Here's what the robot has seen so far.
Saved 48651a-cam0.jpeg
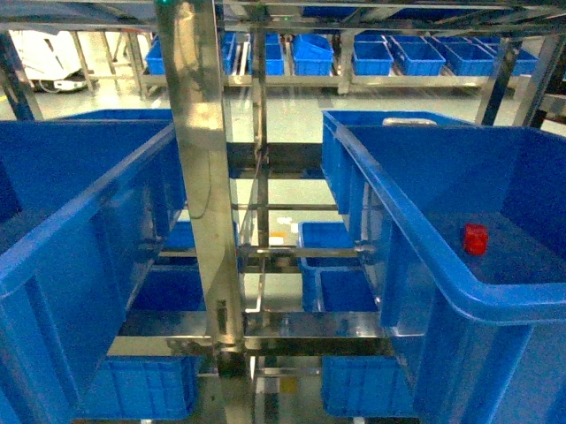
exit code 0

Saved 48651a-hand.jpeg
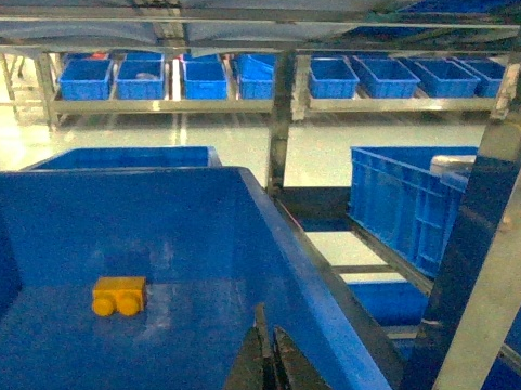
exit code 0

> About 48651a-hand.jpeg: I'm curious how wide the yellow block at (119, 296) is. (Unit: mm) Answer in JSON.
{"value_mm": 67}
